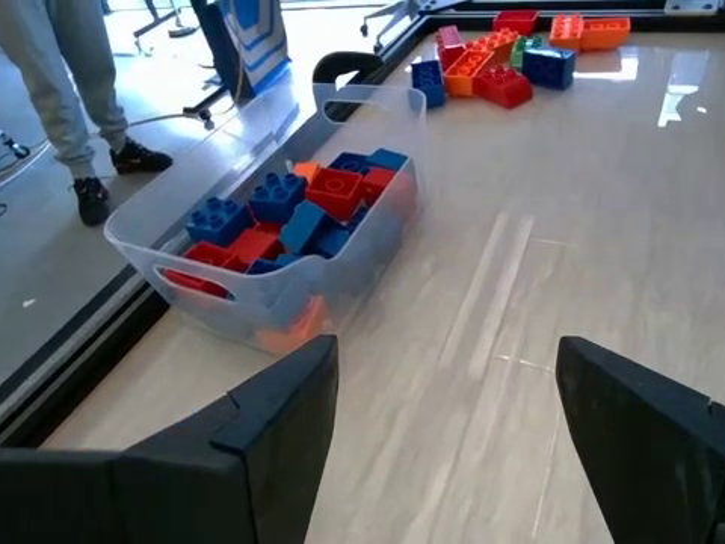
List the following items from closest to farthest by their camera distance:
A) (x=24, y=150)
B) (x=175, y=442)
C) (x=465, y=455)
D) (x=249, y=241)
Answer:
(x=175, y=442), (x=465, y=455), (x=249, y=241), (x=24, y=150)

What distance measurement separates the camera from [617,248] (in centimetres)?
31.0

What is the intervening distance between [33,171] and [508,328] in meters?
2.961

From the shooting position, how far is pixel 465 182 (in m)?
0.394

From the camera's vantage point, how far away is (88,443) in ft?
0.930

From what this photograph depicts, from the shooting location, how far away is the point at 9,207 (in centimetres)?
236.1

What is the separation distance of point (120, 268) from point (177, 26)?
2.679 metres

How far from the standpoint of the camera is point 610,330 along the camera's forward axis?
0.874 feet

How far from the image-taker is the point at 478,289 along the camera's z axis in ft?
1.013

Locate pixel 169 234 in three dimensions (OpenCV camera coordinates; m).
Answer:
(-0.131, -0.025, 0.343)

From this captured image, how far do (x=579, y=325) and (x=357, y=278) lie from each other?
0.134 meters

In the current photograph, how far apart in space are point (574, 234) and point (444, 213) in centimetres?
9.4

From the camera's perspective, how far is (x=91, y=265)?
191.0 centimetres

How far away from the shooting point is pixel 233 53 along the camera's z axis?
2.643 meters

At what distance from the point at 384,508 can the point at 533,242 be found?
0.198 metres

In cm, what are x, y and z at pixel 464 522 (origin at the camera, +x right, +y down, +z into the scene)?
(4.5, 11.1, 21.2)

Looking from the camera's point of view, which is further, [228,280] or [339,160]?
[339,160]

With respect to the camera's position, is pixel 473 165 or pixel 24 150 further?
pixel 24 150

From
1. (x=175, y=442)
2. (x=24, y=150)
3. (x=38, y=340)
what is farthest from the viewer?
(x=24, y=150)

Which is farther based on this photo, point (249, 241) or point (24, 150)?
point (24, 150)

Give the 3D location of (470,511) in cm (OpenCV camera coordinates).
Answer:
(4.8, 10.7, 21.5)

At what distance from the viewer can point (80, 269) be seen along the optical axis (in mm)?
1906

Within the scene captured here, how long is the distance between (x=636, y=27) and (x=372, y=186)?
16.31 inches
